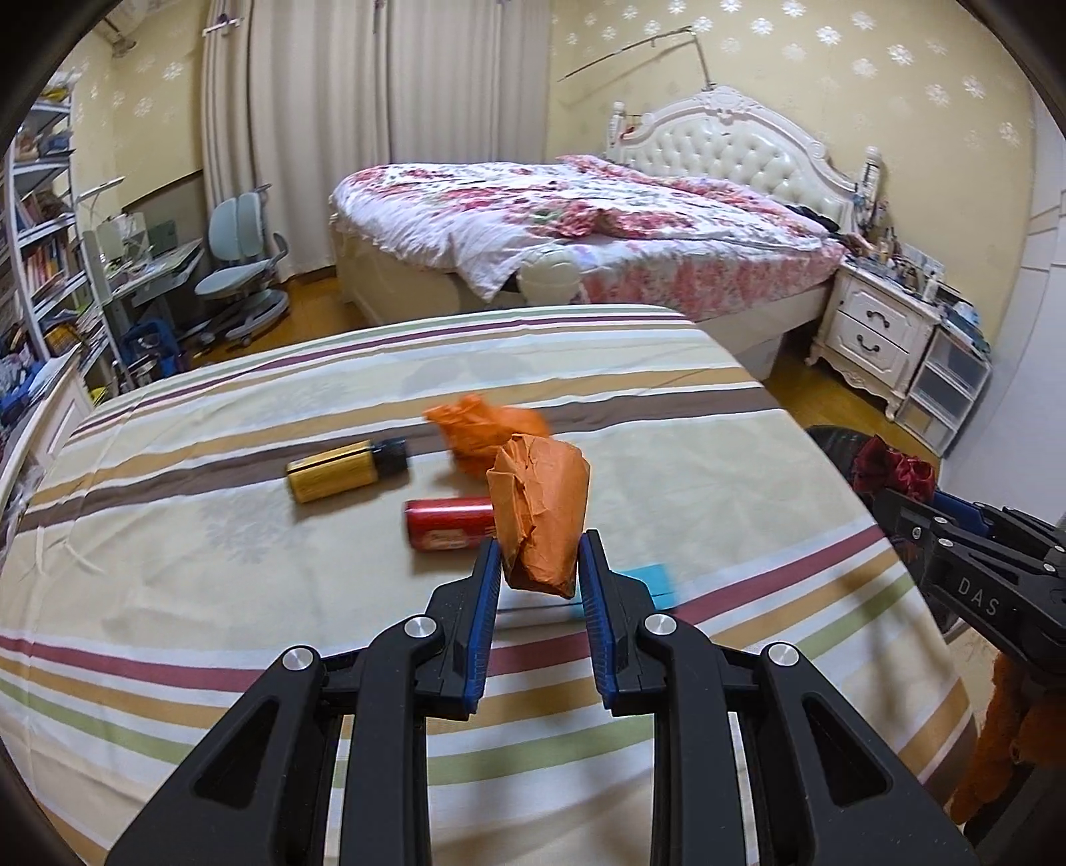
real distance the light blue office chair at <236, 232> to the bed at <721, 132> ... 111.2 in
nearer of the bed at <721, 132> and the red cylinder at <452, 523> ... the red cylinder
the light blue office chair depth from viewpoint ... 61.3 in
